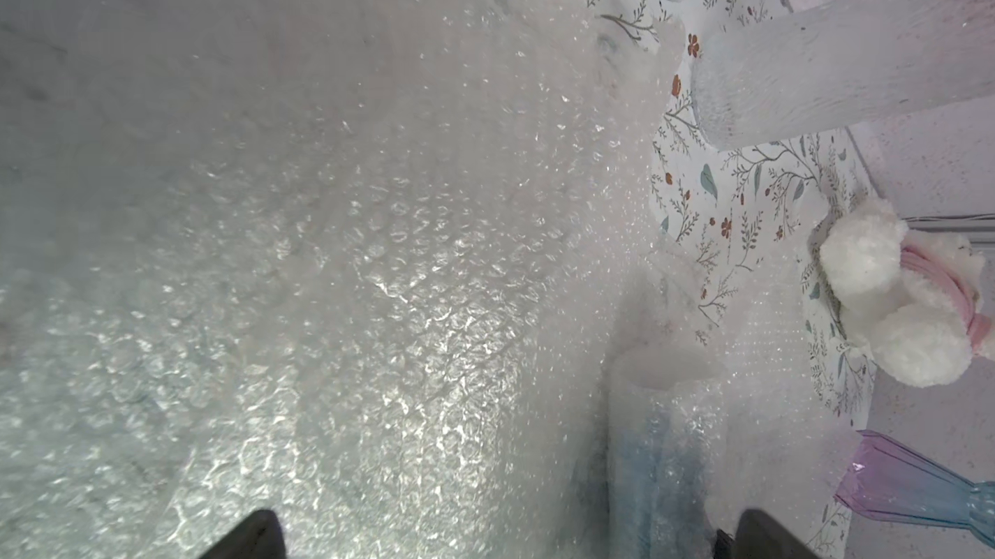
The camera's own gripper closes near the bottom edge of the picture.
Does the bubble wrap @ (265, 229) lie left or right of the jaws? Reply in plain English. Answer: To line up with the bubble wrap @ (265, 229), the gripper must shift left.
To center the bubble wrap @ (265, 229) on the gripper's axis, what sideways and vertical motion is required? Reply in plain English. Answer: To line the gripper up with the bubble wrap @ (265, 229) in its own frame, it should move 0.094 metres to the left and 0.020 metres up.
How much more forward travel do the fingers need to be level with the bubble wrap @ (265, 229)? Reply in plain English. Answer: The axial distance from the jaws to the bubble wrap @ (265, 229) is 0.102 metres.
